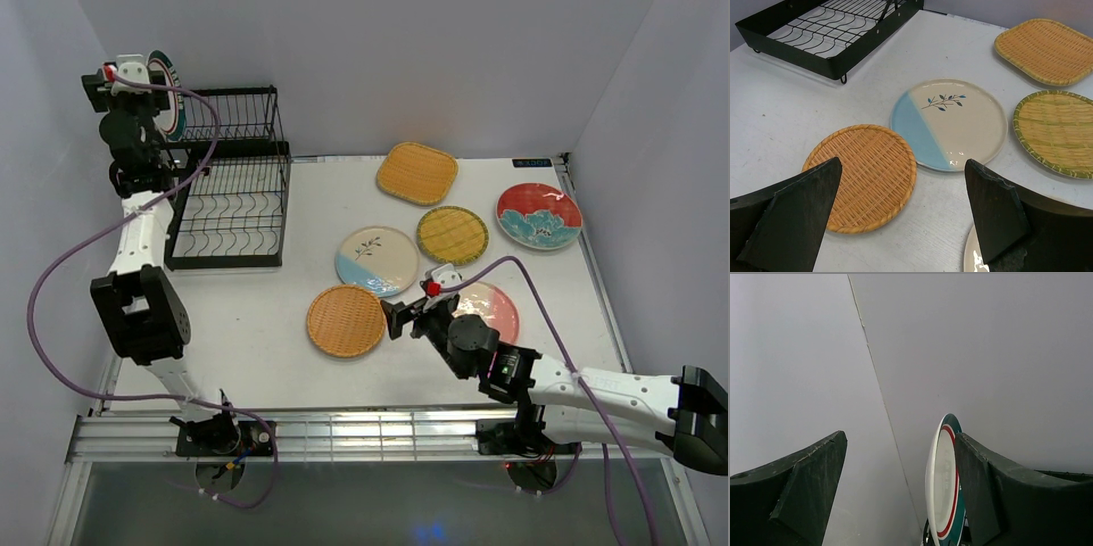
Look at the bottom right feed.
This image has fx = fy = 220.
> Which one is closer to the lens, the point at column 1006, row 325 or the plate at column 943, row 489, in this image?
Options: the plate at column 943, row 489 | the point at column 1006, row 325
the point at column 1006, row 325
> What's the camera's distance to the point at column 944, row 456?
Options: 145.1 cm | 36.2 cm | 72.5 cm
36.2 cm
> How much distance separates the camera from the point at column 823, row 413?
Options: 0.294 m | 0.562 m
0.294 m
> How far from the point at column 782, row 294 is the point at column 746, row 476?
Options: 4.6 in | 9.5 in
9.5 in
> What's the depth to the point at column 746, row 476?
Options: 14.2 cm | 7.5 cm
7.5 cm
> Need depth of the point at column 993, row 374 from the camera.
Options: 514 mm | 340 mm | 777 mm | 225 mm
340 mm
